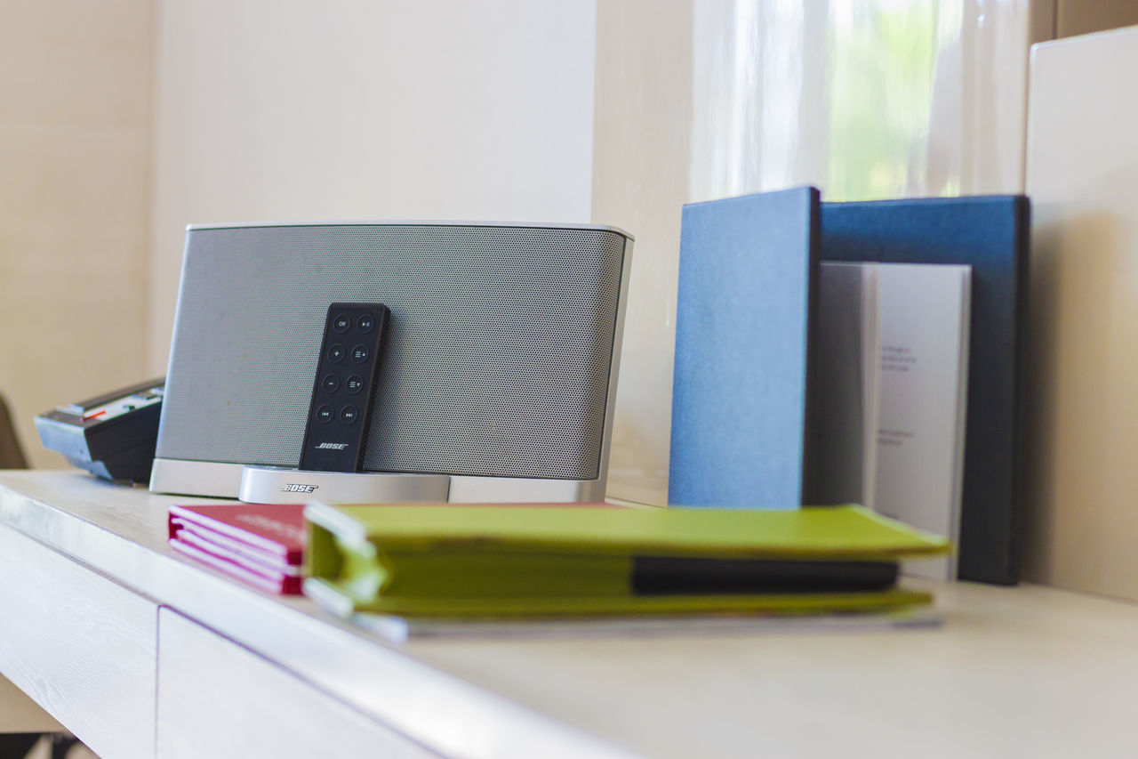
Q: how long is the dark blue book seen at (988, 342) actually, not in the image
[centimetres] Answer in JSON.
A: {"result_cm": 21.1}
Q: how long is the green folder seen at (596, 557) actually, not in the image
[centimetres] Answer in JSON.
A: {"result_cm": 27.3}
Q: how long is the black remote control seen at (344, 388) actually, not in the image
[centimetres] Answer in JSON.
A: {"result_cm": 11.4}
Q: how long is the white booklet seen at (894, 394) actually, not in the image
[centimetres] Answer in JSON.
A: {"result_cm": 16.8}
